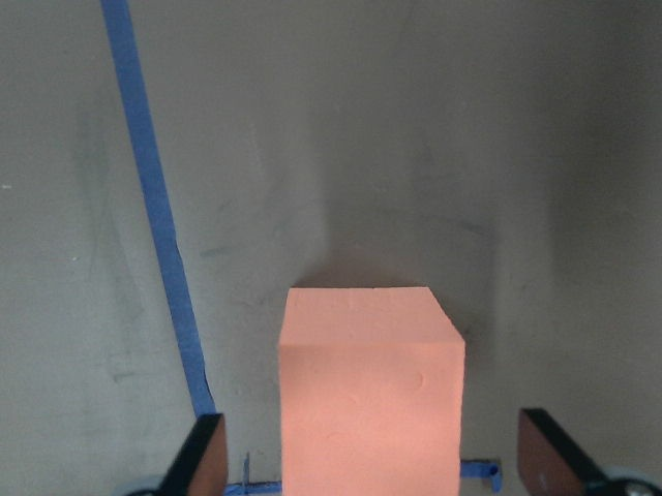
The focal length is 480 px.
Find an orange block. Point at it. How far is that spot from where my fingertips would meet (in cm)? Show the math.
Where the fingertips would meet: at (369, 422), depth ≈ 16.0 cm
Orange block: at (373, 357), depth ≈ 15.5 cm
Ahead = object depth − fingertip depth = 15.5 − 16.0 = -0.5 cm
Right of the fingertips ≈ 0.1 cm
Down from the fingertips ≈ -2.3 cm
Straight-line distance = √(ahead² + right² + down²) = √((-0.5)² + 0.1² + (-2.3)²) = 2.4 cm
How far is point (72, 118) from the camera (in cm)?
18.9
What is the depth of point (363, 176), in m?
0.20
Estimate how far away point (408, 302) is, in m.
0.19
